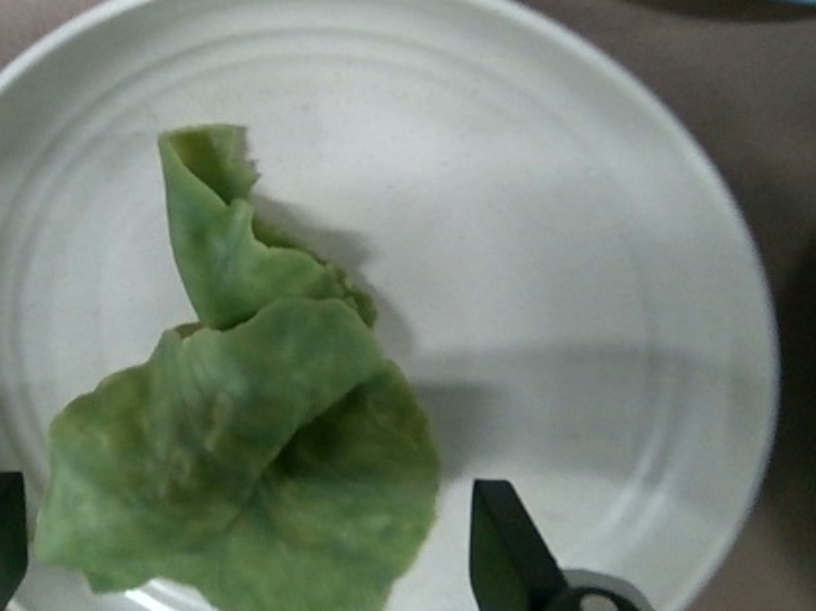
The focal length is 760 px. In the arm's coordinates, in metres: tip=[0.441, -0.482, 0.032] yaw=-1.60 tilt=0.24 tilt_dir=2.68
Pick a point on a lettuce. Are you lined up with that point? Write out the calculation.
Lettuce: pixel (252, 438)
Where the gripper would land: (255, 491)
Offset right in the picture ≈ 0.001 m
Offset up in the picture ≈ 0.015 m
Picture right, in the arm's axes = (cos(yaw), sin(yaw)) = (cos(-1.60), sin(-1.60)) = (-0.029, -1.000)
Picture up, in the arm's axes = (-sin(yaw), cos(yaw)) = (1.000, -0.029)
Move = offset right · picture right + offset up · picture up = 0.001 · (-0.029, -1.000) + 0.015 · (1.000, -0.029) = (0.015, -0.001) m
Target = tip + move = (0.441, -0.482) + (0.015, -0.001) = (0.456, -0.483) m
Distance to move = √(0.015² + (-0.001)²) = 0.015 m
Lined up (within 0.02 m)? 0.015 < 0.02, so yes
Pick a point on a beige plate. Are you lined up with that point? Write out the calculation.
Beige plate: pixel (543, 260)
Where the gripper would land: (255, 491)
Offset right in the picture ≈ 0.066 m
Offset up in the picture ≈ 0.049 m
Picture right, in the arm's axes = (cos(yaw), sin(yaw)) = (cos(-1.60), sin(-1.60)) = (-0.029, -1.000)
Picture up, in the arm's axes = (-sin(yaw), cos(yaw)) = (1.000, -0.029)
Move = offset right · picture right + offset up · picture up = 0.066 · (-0.029, -1.000) + 0.049 · (1.000, -0.029) = (0.047, -0.067) m
Target = tip + move = (0.441, -0.482) + (0.047, -0.067) = (0.488, -0.549) m
Distance to move = √(0.047² + (-0.067)²) = 0.082 m
Lined up (within 0.02 m)? 0.082 ≥ 0.02, so no
